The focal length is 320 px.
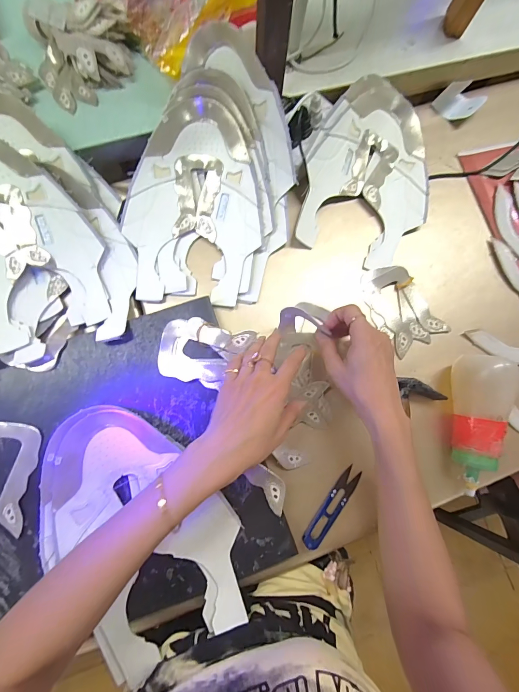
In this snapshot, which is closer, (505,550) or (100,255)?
(100,255)

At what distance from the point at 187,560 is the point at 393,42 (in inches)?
29.58

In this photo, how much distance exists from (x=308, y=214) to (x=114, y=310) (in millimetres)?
280

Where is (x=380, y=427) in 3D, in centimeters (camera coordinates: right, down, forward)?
(11.8, 7.9, 31.3)

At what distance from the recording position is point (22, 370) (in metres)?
0.366

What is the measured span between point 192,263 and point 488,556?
4.331 feet

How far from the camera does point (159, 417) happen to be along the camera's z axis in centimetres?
36.5

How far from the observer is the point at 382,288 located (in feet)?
1.421

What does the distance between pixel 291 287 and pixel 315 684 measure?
369 millimetres

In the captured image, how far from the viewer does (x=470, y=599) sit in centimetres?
110.4

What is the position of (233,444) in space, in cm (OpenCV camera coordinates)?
(-2.4, 8.8, 29.0)

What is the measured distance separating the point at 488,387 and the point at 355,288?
0.194m

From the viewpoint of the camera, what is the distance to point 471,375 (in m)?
0.377

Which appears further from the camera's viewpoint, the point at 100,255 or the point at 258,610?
the point at 100,255

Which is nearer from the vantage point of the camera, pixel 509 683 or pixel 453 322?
pixel 453 322

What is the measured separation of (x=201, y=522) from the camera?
335mm

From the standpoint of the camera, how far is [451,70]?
0.484 meters

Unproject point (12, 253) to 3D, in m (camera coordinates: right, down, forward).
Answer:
(-0.301, -0.112, 0.394)

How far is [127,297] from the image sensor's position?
40.7 cm

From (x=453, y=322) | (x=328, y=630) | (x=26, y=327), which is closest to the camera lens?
(x=328, y=630)

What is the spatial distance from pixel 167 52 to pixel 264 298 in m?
0.320

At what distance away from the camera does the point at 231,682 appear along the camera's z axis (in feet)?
0.686

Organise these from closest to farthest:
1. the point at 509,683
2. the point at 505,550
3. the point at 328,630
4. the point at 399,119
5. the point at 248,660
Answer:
the point at 248,660 → the point at 328,630 → the point at 399,119 → the point at 505,550 → the point at 509,683
